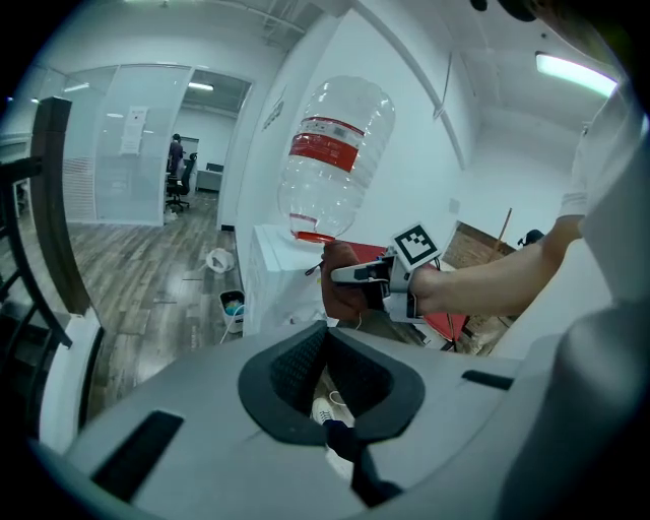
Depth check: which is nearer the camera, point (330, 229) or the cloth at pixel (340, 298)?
the cloth at pixel (340, 298)
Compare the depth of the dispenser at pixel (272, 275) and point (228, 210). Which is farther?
point (228, 210)
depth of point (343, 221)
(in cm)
38.5 centimetres
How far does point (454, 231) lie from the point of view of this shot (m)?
1.916 metres
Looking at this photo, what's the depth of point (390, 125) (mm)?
300 millimetres
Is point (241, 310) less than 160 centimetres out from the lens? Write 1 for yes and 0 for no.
1
